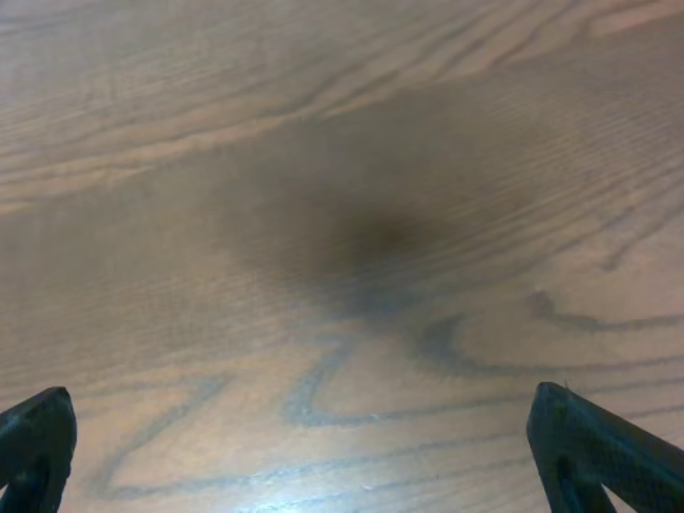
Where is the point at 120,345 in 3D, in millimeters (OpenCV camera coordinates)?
(-157, 63, 313)

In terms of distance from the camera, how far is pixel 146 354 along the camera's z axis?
310 mm

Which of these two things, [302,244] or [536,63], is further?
[536,63]

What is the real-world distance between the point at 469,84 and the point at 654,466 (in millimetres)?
347

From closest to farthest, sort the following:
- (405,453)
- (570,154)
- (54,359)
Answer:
(405,453) → (54,359) → (570,154)

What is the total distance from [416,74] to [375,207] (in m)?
0.121

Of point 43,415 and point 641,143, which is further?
point 641,143

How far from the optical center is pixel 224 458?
0.939ft

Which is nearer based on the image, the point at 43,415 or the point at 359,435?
the point at 43,415

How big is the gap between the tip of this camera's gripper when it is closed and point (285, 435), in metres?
0.212

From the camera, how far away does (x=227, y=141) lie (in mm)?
365

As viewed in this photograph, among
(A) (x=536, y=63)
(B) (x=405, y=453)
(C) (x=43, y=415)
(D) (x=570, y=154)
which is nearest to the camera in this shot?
(C) (x=43, y=415)

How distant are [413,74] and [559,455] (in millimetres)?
340

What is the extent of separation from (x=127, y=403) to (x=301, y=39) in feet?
1.055

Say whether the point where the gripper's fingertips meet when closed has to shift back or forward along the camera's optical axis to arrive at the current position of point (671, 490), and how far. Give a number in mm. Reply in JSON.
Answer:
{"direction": "back", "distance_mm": 29}

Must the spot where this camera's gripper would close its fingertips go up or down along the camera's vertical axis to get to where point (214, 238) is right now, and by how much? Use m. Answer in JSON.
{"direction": "up", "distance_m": 0.048}

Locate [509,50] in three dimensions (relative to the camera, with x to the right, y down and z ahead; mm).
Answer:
(132, -164, 378)

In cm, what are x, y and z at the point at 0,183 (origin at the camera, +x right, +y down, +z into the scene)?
(-28.9, -6.2, 36.4)

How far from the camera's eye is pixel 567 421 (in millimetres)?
87

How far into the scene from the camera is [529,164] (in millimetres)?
344

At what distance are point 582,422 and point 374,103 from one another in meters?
0.323

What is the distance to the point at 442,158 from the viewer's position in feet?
1.145

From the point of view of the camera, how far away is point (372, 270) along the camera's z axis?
32.3 centimetres

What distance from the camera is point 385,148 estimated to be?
355 millimetres

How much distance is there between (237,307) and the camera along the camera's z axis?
31.9cm

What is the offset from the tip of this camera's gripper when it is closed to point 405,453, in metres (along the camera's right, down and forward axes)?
(0.047, 0.085, 0.189)

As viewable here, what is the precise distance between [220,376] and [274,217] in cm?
12.0
